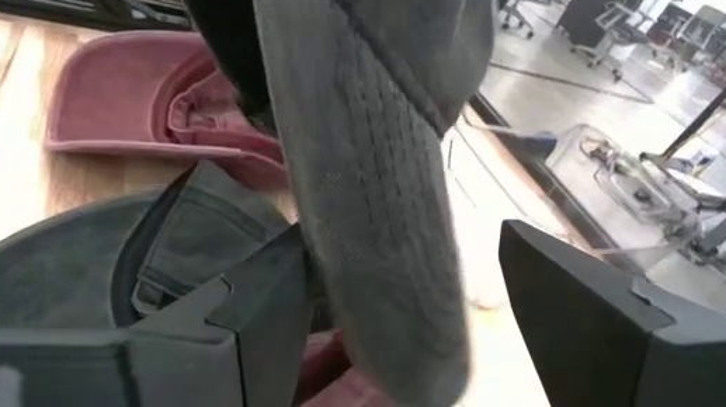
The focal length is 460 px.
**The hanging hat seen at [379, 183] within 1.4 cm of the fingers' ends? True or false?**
False

